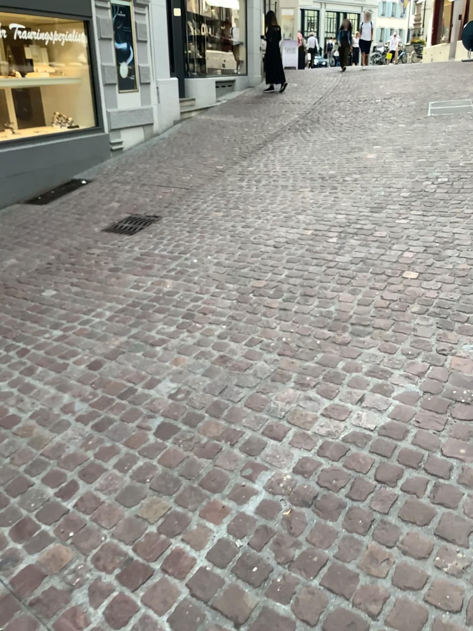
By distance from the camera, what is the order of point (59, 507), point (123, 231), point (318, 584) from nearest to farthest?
point (318, 584) < point (59, 507) < point (123, 231)

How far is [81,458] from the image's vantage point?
2.10 m

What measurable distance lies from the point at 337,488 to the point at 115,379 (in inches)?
48.8

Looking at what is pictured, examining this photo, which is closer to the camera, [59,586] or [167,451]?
[59,586]

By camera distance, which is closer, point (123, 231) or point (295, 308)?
point (295, 308)

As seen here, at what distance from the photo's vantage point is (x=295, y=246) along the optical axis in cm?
397

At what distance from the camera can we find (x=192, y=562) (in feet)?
5.33

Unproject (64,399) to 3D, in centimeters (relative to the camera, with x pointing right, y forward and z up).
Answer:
(-81, 250, -43)

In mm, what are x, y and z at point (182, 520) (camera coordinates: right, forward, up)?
(-178, 1773, -708)

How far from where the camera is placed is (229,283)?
3.50 meters

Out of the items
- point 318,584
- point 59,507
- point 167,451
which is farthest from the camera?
point 167,451

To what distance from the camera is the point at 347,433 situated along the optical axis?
2.06 m

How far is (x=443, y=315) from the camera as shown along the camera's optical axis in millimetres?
2838

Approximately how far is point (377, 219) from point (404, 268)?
37.8 inches

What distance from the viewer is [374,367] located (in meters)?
2.45

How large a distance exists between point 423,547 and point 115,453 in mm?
1170

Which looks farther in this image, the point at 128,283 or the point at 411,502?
the point at 128,283

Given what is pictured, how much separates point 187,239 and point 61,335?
1.64 m

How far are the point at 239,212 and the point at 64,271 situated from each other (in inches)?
65.5

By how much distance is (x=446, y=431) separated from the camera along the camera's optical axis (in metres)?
2.00

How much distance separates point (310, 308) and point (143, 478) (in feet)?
4.88

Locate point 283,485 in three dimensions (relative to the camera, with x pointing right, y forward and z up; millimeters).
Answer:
(168, 1859, -621)

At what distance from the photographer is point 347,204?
466 cm
